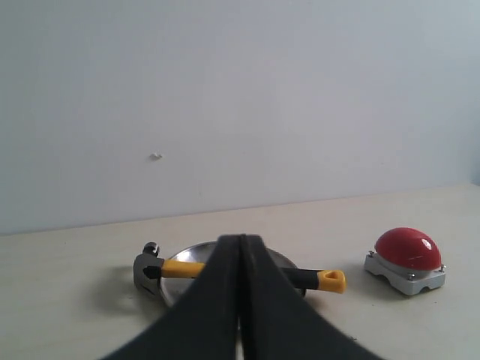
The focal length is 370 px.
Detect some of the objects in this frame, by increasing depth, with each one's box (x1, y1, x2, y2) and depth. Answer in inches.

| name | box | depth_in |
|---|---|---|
| hammer | [134, 242, 346, 296] | 18.9 |
| silver metal bowl | [160, 242, 304, 306] | 19.1 |
| red push button | [375, 227, 441, 271] | 20.6 |

